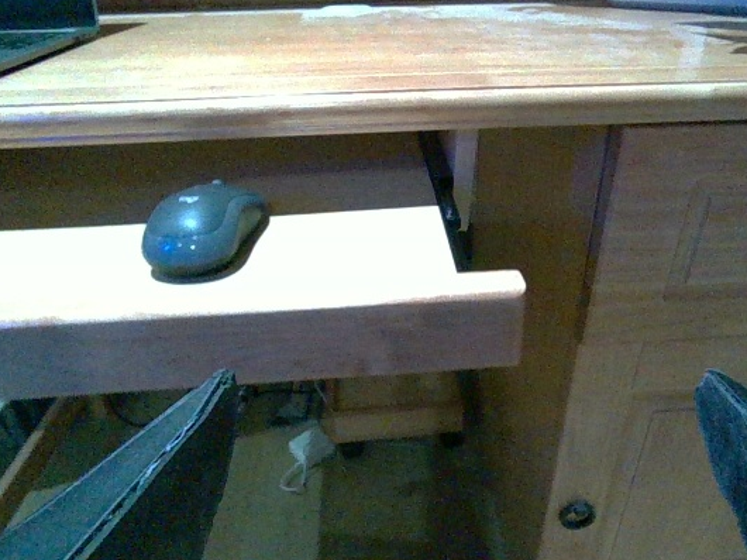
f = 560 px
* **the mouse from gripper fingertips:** 22.3 cm
